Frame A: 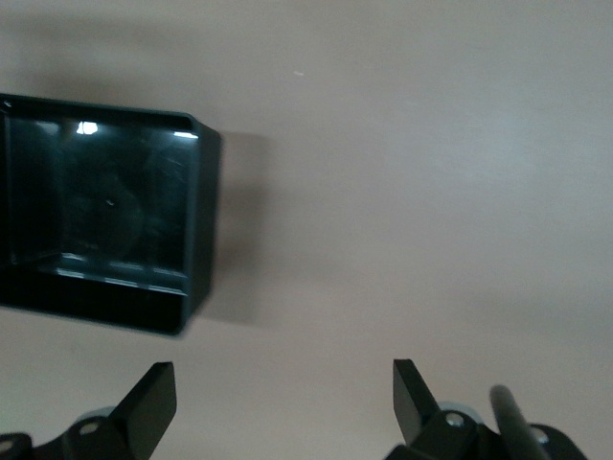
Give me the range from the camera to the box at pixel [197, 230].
0.402 m
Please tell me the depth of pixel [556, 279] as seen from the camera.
0.443 m
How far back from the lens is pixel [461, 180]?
0.438 m
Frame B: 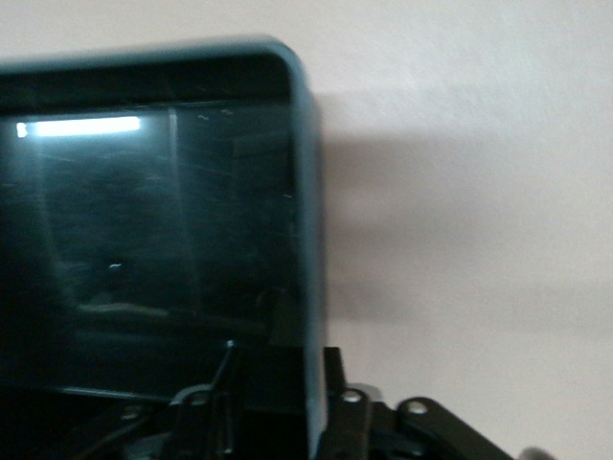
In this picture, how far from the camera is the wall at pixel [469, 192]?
0.213 m
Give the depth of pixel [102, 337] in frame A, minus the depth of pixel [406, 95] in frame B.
0.335 m
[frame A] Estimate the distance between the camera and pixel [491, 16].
0.403 m
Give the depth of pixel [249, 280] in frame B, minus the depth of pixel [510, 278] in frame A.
-0.231 m
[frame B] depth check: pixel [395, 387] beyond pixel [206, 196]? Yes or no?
Yes
